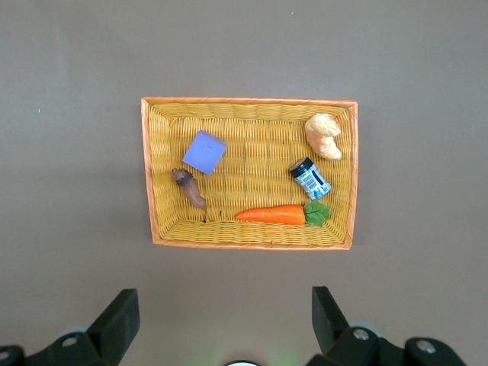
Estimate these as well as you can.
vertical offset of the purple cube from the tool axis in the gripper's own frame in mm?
up by 74
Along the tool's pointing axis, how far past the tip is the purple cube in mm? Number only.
394
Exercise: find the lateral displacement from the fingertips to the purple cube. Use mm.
left by 58
